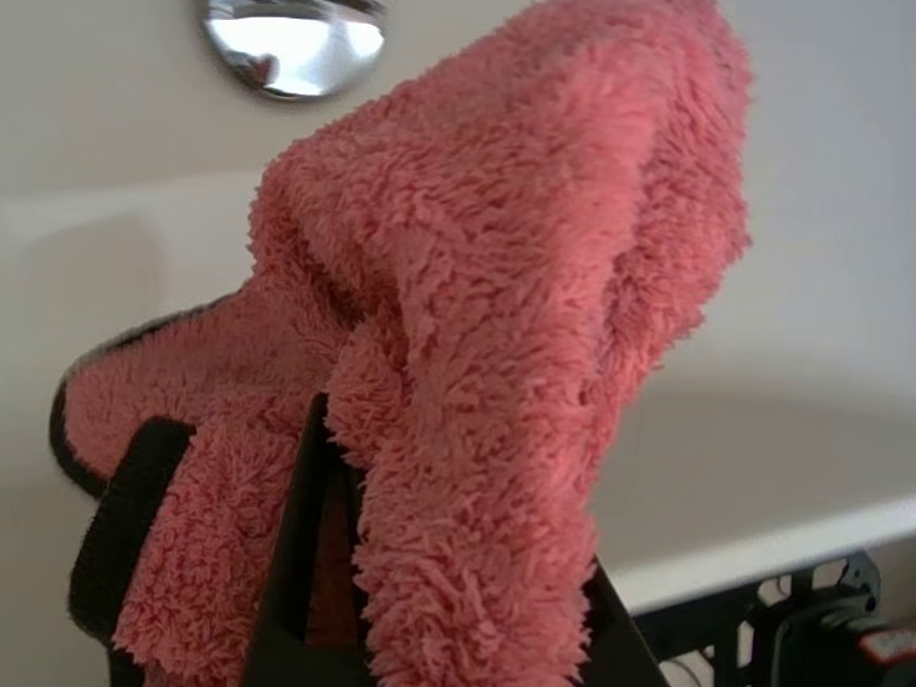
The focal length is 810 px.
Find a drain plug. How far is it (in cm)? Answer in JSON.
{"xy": [290, 35], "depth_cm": 30.5}
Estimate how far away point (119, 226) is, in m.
0.302
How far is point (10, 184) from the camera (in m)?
0.287
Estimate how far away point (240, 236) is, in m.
0.319
